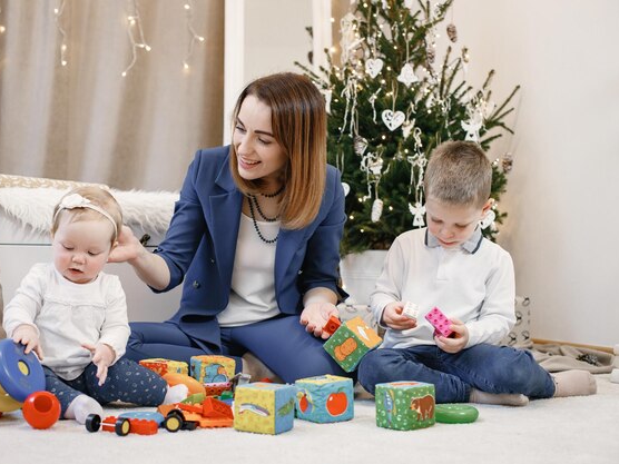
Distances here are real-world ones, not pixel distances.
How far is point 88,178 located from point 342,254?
3.74ft

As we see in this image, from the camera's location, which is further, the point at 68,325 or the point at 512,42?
the point at 512,42

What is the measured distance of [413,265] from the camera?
6.69 feet

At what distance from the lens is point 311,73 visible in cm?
333

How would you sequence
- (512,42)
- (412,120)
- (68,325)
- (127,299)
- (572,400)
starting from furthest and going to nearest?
(512,42) → (412,120) → (127,299) → (572,400) → (68,325)

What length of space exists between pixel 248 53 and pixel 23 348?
2305mm

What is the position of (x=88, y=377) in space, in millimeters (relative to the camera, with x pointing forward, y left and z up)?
(1718, 477, -315)

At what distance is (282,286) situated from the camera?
213 centimetres

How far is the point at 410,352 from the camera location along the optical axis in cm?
197

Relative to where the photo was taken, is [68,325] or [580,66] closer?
[68,325]

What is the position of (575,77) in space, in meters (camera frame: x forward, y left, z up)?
(3.22, -1.06, 0.62)

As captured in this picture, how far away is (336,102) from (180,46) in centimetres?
92

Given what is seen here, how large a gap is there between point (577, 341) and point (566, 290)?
21 cm

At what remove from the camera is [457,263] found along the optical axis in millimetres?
2000

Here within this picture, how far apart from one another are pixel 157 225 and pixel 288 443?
4.47 feet

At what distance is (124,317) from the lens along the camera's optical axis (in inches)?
68.4

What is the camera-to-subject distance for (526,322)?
9.71ft

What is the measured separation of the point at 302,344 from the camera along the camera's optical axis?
2014 mm

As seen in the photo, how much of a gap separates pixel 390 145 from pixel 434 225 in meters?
1.10

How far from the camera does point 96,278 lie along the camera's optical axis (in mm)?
1739

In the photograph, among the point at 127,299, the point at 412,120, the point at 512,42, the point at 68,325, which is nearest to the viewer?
the point at 68,325

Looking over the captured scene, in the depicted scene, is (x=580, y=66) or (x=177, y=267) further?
(x=580, y=66)

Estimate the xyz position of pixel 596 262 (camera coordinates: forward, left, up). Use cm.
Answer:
(310, -110, -12)
